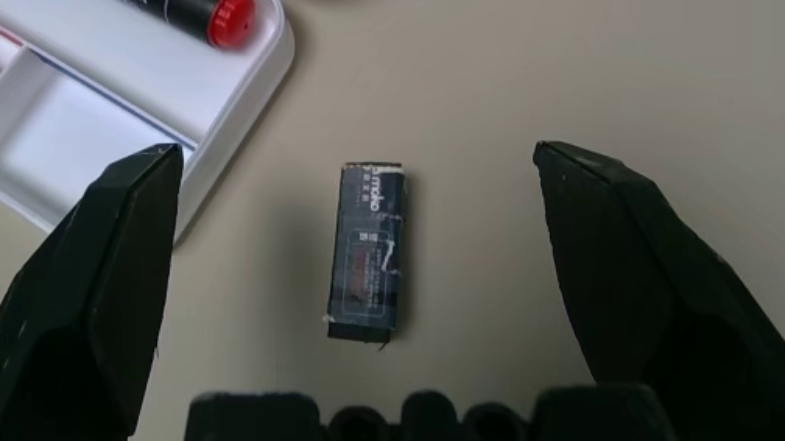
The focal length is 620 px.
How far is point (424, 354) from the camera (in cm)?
14.8
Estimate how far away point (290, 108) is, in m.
0.17
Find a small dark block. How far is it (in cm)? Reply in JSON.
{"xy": [366, 253], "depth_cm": 14.4}
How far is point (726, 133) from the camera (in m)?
0.16
